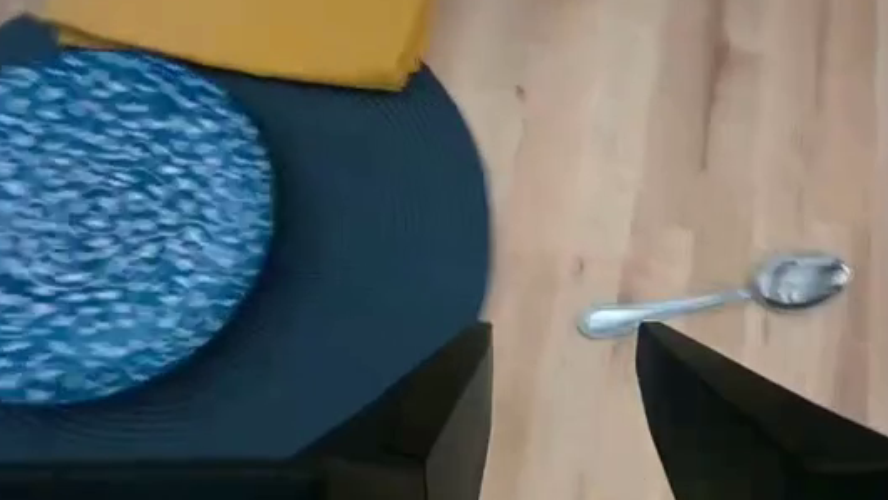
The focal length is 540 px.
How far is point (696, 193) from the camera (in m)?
0.376
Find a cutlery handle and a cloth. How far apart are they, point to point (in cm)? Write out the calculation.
Cutlery handle: pixel (607, 320), depth: about 34.3 cm
Cloth: pixel (303, 12), depth: about 36.8 cm
Gap across the image: about 29.2 cm
Depth gap = 36.8 - 34.3 = 2.5 cm
Total distance = sqrt(gap across the image^2 + depth gap^2) = sqrt(29.2^2 + 2.5^2) = 29.3 cm
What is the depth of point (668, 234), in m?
0.366
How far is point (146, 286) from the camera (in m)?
0.314
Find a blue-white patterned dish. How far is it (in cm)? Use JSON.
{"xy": [126, 173], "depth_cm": 33.0}
